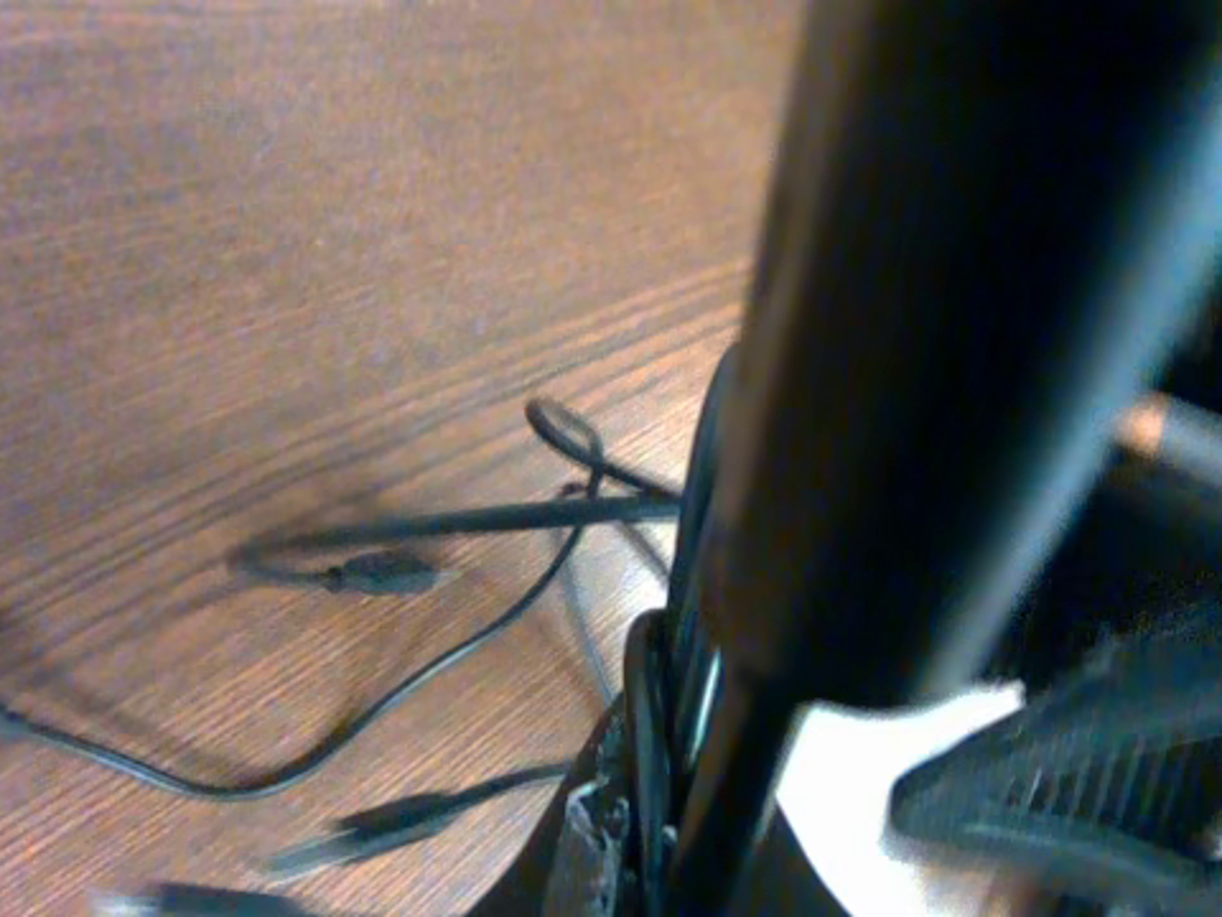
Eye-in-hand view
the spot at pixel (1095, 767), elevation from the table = 176 millimeters.
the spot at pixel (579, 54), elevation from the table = 0 millimeters.
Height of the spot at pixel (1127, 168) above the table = 236 millimeters.
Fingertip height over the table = 168 millimeters.
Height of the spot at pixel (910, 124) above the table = 230 millimeters.
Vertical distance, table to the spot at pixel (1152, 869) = 173 millimeters.
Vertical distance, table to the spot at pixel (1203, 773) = 186 millimeters.
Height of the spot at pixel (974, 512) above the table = 221 millimeters.
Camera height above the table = 249 millimeters.
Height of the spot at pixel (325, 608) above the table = 0 millimeters.
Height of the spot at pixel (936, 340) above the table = 225 millimeters.
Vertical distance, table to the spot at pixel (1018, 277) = 230 millimeters.
